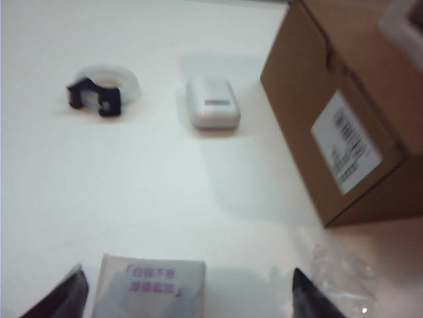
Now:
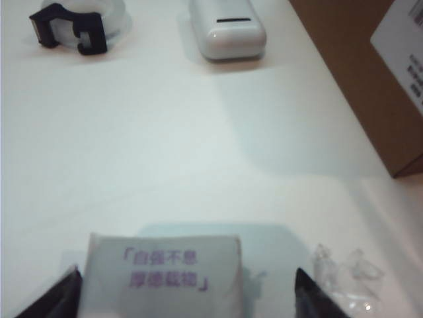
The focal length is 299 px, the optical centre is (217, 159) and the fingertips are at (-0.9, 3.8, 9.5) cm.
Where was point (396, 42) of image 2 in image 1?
[325, 135]
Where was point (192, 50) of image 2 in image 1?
[184, 118]
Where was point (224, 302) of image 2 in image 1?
[191, 305]
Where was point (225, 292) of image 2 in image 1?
[192, 298]
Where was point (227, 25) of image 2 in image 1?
[212, 105]
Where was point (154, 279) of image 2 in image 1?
[145, 286]
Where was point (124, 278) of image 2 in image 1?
[126, 285]
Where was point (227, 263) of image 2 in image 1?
[194, 279]
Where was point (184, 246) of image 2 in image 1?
[167, 266]
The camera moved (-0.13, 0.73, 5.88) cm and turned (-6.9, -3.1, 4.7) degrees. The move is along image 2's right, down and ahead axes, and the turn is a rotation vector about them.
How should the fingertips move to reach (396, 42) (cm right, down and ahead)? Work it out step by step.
Match in image 1: (325, 135)
Lens distortion: small
With the camera's turn undone = (325, 135) rotated by (6.9, 3.1, -4.7) degrees = (342, 87)
Shift in x = 342 − 396 = -54 px
Pixels from centre = 342 − 217 = 125 px
Depth = (focal length × move right − pixels from centre × move ahead) / shift = (299 × (-0.13) − 125 × 5.88) / (-54) = (-38.87 − 735) / (-54) = -773.87 / (-54) = 14.3 cm
Right of the camera = (x − centre x) × depth / focal length = (396 − 217) × 14.3 / 299 = 8.6 cm
Down from the camera = (y − centre y) × depth / focal length = (42 − 159) × 14.3 / 299 = -5.6 cm
From the fingertips = (right, down, depth) − fingertips = (8.6, -5.6, 14.3) − (-0.9, 3.8, 9.5) = (9.5, -9.4, 4.8) cm
Is that point where the fingertips would close? no
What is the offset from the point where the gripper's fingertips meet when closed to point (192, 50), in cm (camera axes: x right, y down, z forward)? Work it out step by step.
Match in image 1: (184, 118)
Lens distortion: small
With the camera's turn undone = (184, 118) rotated by (6.9, 3.1, -4.7) degrees = (195, 83)
Shift in y = 83 − 50 = 33 px
Pixels from centre = 83 − 159 = -76 px
Depth = (focal length × move down − pixels from centre × move ahead) / shift = (299 × 0.73 − (-76) × 5.88) / 33 = (218.27 − (-446.88)) / 33 = 665.15 / 33 = 20.2 cm
Right of the camera = (x − centre x) × depth / focal length = (192 − 217) × 20.2 / 299 = -1.7 cm
Down from the camera = (y − centre y) × depth / focal length = (50 − 159) × 20.2 / 299 = -7.4 cm
From the fingertips = (right, down, depth) − fingertips = (-1.7, -7.4, 20.2) − (-0.9, 3.8, 9.5) = (-0.8, -11.2, 10.7) cm
Is that point where the fingertips would close? no
